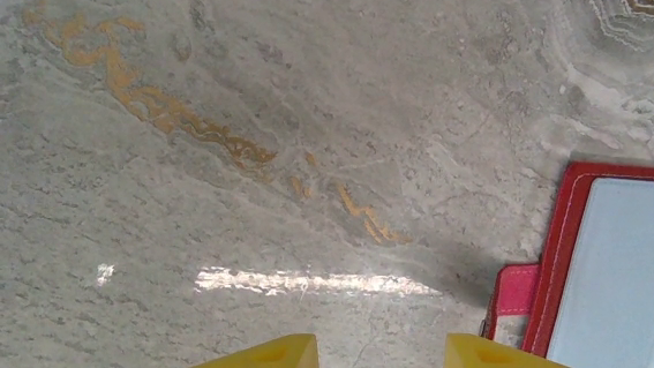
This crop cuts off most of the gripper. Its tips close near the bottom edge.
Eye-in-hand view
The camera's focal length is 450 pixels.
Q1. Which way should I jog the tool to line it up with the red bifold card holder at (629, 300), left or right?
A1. Right.

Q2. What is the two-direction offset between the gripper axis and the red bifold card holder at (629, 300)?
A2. 3.9 inches to the right; 1.8 inches down.

